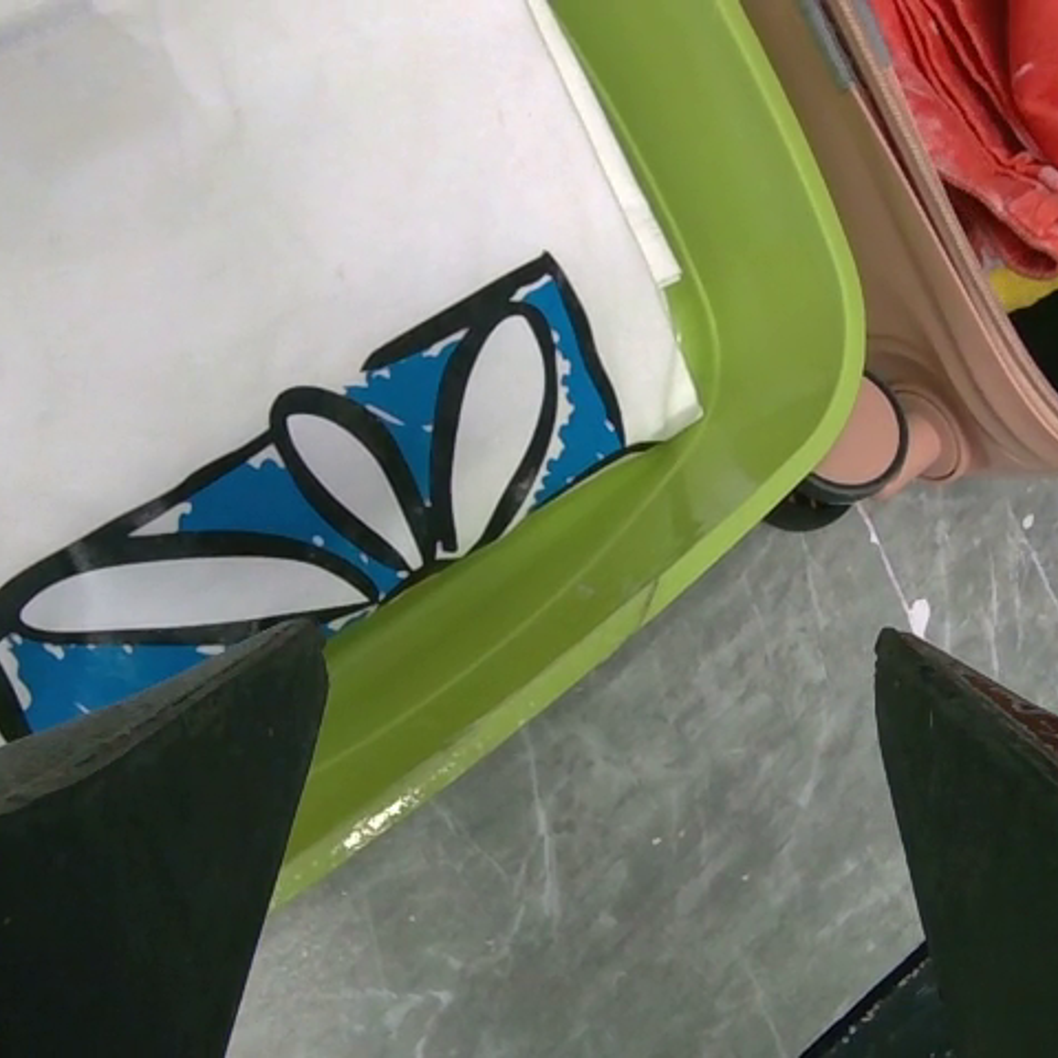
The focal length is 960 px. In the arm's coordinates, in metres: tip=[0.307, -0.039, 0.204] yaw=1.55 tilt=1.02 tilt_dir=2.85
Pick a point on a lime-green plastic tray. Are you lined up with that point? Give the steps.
Lime-green plastic tray: at (470, 651)
Where the gripper would land if it went straight down: (400, 624)
Gap right in the image ≈ 0.019 m
Gap up in the image ≈ -0.009 m
Image right, in the arm's axes = (cos(yaw), sin(yaw)) = (cos(1.55), sin(1.55)) = (0.021, 1.000)
Image up, in the arm's axes = (-sin(yaw), cos(yaw)) = (-1.000, 0.021)
Move = gap right × image right + gap up × image up = 0.019 × (0.021, 1.000) + (-0.009) × (-1.000, 0.021) = (0.009, 0.019) m
Target = tip + move = (0.307, -0.039) + (0.009, 0.019) = (0.316, -0.020) m
Distance to move = √(0.009² + 0.019²) = 0.021 m
Lined up (within 0.02 m)? 0.021 ≥ 0.02, so no
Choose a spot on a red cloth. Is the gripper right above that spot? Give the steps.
Red cloth: at (1037, 76)
Where the gripper would land if it went straight down: (400, 624)
Gap right in the image ≈ 0.204 m
Gap up in the image ≈ 0.195 m
Image right, in the arm's axes = (cos(yaw), sin(yaw)) = (cos(1.55), sin(1.55)) = (0.021, 1.000)
Image up, in the arm's axes = (-sin(yaw), cos(yaw)) = (-1.000, 0.021)
Move = gap right × image right + gap up × image up = 0.204 × (0.021, 1.000) + 0.195 × (-1.000, 0.021) = (-0.191, 0.208) m
Target = tip + move = (0.307, -0.039) + (-0.191, 0.208) = (0.116, 0.169) m
Distance to move = √((-0.191)² + 0.208²) = 0.282 m
Lined up (within 0.02 m)? 0.282 ≥ 0.02, so no
